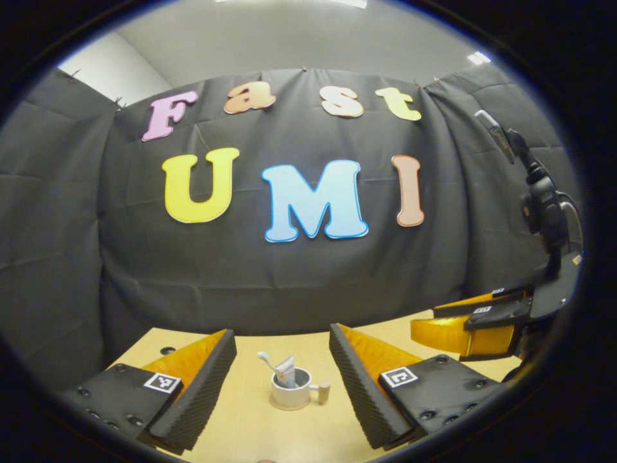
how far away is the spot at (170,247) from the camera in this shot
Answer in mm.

701

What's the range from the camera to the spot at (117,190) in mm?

640

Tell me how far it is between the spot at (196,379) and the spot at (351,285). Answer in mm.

832

